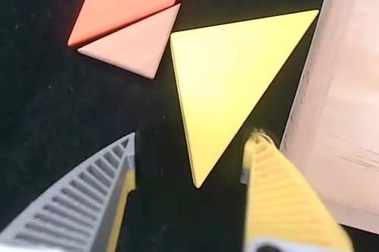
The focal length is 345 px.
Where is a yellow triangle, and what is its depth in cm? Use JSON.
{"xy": [225, 81], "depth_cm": 14.8}
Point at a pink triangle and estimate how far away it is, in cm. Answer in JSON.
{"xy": [135, 46], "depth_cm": 14.5}
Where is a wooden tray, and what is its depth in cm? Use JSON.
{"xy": [323, 58], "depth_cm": 15.6}
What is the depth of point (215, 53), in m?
0.15
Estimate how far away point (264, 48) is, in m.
0.15
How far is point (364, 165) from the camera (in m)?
0.16
